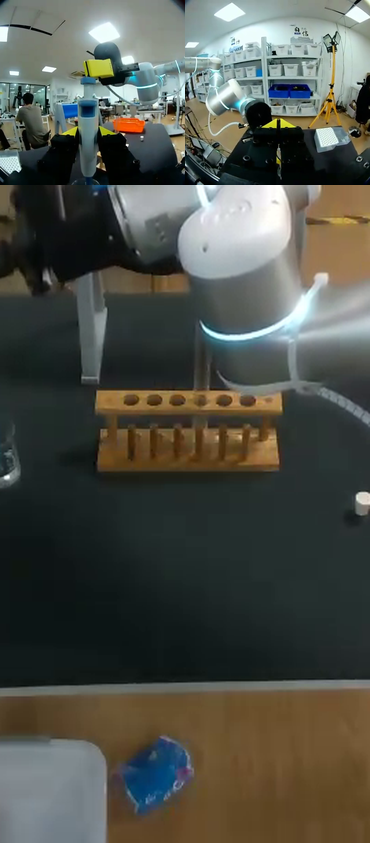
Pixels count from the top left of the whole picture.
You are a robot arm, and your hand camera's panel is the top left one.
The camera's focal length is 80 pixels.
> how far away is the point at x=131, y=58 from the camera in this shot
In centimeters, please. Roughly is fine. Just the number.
282
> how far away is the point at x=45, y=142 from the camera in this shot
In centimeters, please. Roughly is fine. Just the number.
91
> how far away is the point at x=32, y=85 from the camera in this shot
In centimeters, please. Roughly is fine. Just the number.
461
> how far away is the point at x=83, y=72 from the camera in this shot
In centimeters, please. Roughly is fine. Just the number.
431
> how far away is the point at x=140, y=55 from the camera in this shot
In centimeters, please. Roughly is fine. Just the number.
256
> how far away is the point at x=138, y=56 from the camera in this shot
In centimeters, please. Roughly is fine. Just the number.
264
